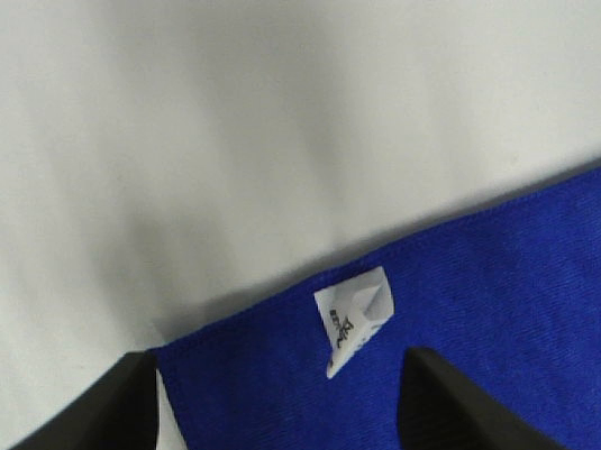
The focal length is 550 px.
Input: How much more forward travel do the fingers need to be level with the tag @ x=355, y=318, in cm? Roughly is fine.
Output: Roughly 5 cm.
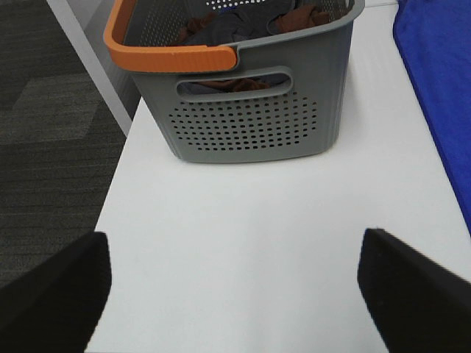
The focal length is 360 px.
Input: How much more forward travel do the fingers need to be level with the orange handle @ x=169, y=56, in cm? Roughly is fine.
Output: Roughly 24 cm.
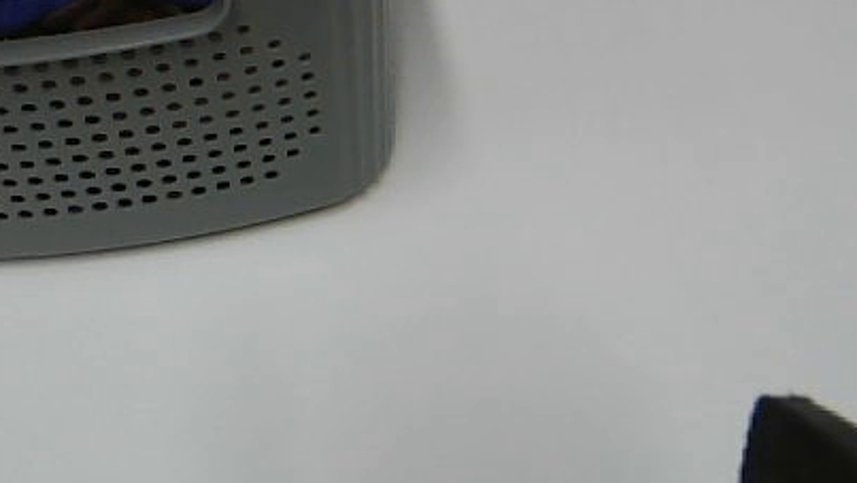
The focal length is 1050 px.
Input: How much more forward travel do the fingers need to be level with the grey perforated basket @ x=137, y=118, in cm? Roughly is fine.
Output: Roughly 27 cm.
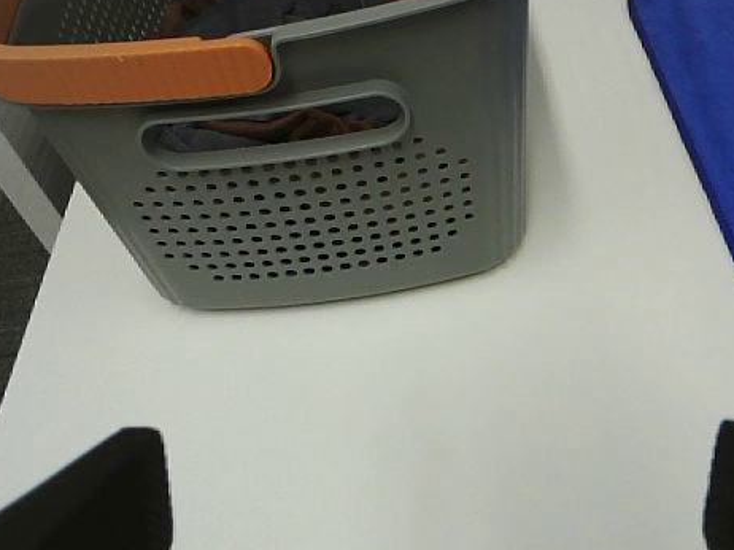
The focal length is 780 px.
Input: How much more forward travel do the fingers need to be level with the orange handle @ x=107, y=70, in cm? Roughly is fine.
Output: Roughly 22 cm.
